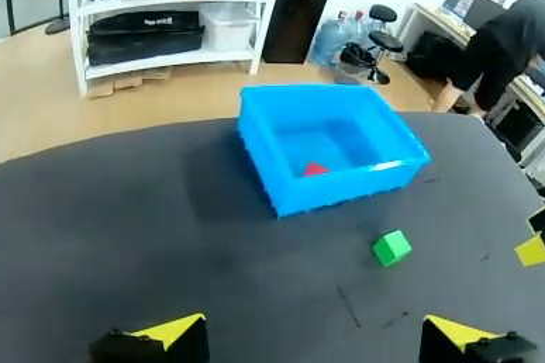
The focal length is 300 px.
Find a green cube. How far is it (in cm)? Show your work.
Location: (392, 246)
Opposite edges: (376, 257), (406, 239)
Apparent size = √((406 - 376)² + (257 - 239)²) = 35 px
Physical size ≈ 4.2 cm
Depth = focal length · physical size / apparent size = 300 · 4.2 / 35 = 36.0 cm
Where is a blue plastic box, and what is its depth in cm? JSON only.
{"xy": [342, 128], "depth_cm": 47.4}
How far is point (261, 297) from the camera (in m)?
0.283
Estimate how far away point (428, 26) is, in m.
2.317
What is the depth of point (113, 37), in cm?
112.2
